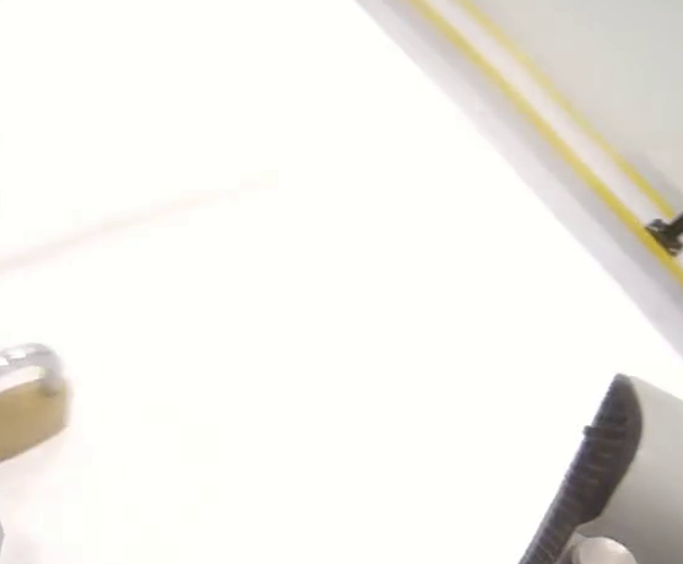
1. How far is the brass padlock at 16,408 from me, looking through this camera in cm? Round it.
Roughly 19 cm
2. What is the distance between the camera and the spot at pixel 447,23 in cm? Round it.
Roughly 226 cm
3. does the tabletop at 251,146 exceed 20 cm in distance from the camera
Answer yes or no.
Yes
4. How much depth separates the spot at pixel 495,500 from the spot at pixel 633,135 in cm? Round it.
Roughly 182 cm
